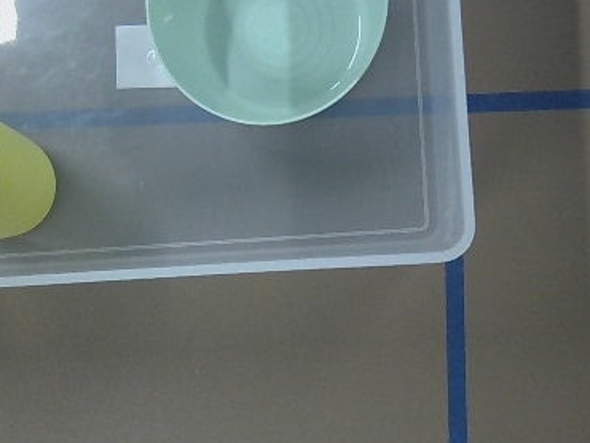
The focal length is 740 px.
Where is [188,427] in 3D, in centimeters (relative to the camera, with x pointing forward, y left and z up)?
(41.7, 6.0, -11.7)

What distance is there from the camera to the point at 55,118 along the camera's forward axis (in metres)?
0.436

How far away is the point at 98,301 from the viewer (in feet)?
1.403

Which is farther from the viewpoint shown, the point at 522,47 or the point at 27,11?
the point at 27,11

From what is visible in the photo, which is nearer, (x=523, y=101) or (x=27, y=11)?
(x=523, y=101)

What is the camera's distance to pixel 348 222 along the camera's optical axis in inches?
16.10

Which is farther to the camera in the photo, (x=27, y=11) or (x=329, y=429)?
(x=27, y=11)

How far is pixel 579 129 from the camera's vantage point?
39.3 cm

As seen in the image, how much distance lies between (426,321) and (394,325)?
0.058 ft

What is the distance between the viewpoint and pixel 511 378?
15.43 inches

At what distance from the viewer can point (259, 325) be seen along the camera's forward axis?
41.3cm

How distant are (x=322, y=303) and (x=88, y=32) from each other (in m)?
0.202

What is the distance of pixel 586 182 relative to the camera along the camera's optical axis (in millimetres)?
391

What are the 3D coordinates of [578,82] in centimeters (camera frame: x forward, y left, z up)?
(39.4, -15.2, 7.5)

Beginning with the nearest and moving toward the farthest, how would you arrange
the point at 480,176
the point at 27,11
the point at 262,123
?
the point at 262,123 < the point at 480,176 < the point at 27,11

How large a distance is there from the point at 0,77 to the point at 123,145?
8.2cm

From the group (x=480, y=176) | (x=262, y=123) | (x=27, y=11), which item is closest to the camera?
(x=262, y=123)

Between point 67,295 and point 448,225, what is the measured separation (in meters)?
0.223

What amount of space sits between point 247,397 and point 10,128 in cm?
19.2

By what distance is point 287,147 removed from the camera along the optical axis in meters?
0.416

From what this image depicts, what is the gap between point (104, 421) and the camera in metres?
0.424

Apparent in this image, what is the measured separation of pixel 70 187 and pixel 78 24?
9.1cm

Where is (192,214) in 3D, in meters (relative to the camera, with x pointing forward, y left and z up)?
(0.422, 0.057, 0.004)
